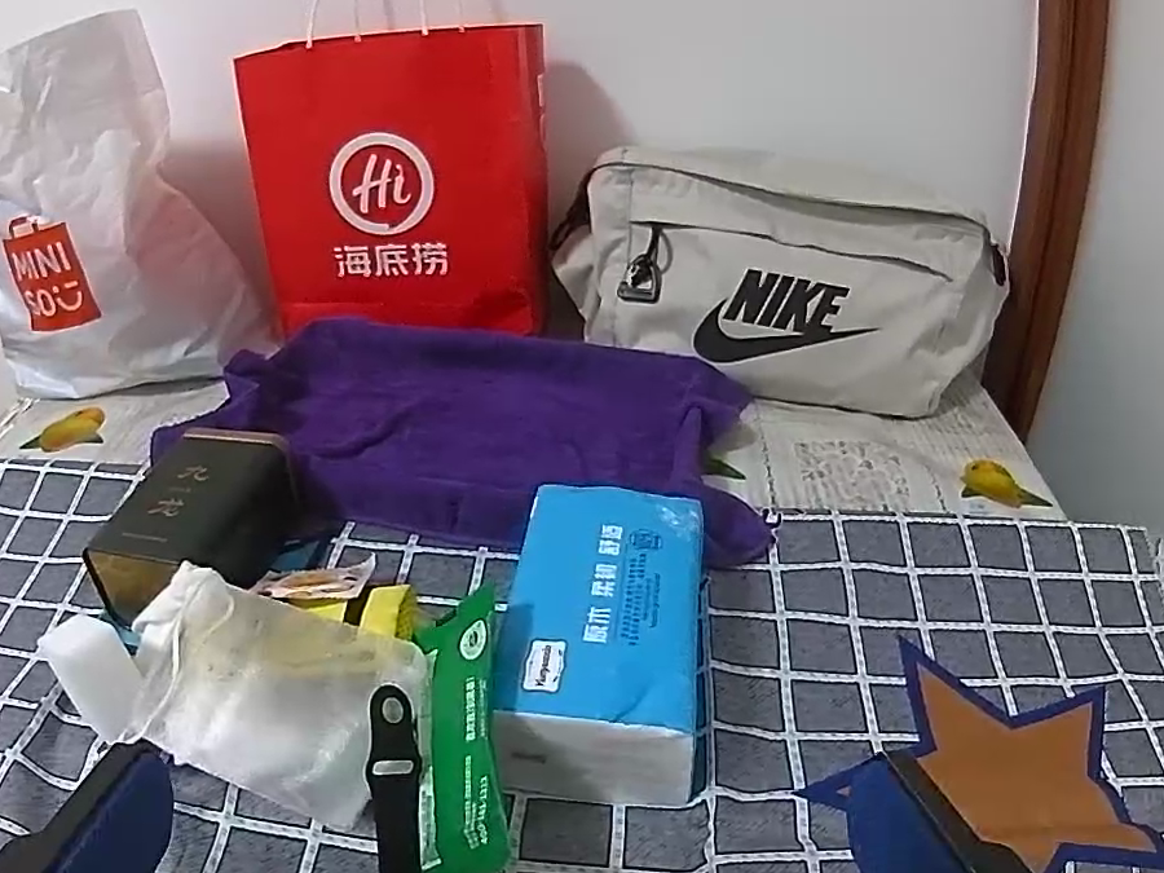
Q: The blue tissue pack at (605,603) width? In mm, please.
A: Around 85 mm, I'd say.
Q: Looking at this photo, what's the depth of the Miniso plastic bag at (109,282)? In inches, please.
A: Close to 21.9 in.
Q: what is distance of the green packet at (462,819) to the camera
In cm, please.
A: Estimated at 28.0 cm.
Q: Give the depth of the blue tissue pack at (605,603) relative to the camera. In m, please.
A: Close to 0.348 m.
